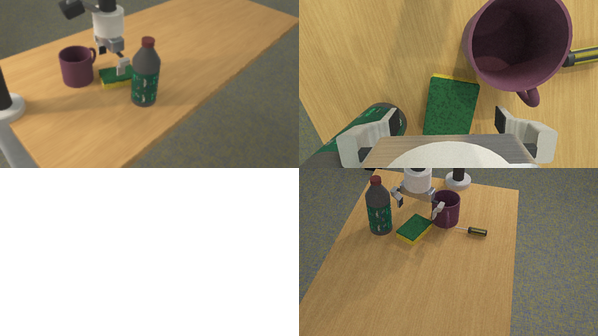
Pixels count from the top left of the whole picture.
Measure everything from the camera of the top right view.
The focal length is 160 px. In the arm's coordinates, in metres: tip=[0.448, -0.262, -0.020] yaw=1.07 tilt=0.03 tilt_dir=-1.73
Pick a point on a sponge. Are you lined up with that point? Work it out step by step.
Sponge: at (450, 105)
Going straight down, the gripper lands at: (448, 101)
Offset right in the picture: about 0.004 m
Offset up in the picture: about -0.005 m
Picture right, in the arm's axes = (cos(yaw), sin(yaw)) = (cos(1.07), sin(1.07)) = (0.480, 0.877)
Picture up, in the arm's axes = (-sin(yaw), cos(yaw)) = (-0.877, 0.480)
Move = offset right * picture right + offset up * picture up = 0.004 * (0.480, 0.877) + (-0.005) * (-0.877, 0.480) = (0.006, 0.001) m
Goal = tip + move = (0.448, -0.262) + (0.006, 0.001) = (0.454, -0.261) m
Distance to move = sqrt(0.006^2 + 0.001^2) = 0.006 m
Lined up (within 0.02 m)? 0.006 < 0.02, so yes
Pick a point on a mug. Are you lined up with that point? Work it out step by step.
Mug: at (518, 44)
Going straight down, the gripper lands at: (448, 101)
Offset right in the picture: about 0.094 m
Offset up in the picture: about 0.070 m
Picture right, in the arm's axes = (cos(yaw), sin(yaw)) = (cos(1.07), sin(1.07)) = (0.480, 0.877)
Picture up, in the arm's axes = (-sin(yaw), cos(yaw)) = (-0.877, 0.480)
Move = offset right * picture right + offset up * picture up = 0.094 * (0.480, 0.877) + 0.070 * (-0.877, 0.480) = (-0.016, 0.116) m
Goal = tip + move = (0.448, -0.262) + (-0.016, 0.116) = (0.432, -0.146) m
Distance to move = sqrt((-0.016)^2 + 0.116^2) = 0.117 m
Lined up (within 0.02 m)? 0.117 >= 0.02, so no
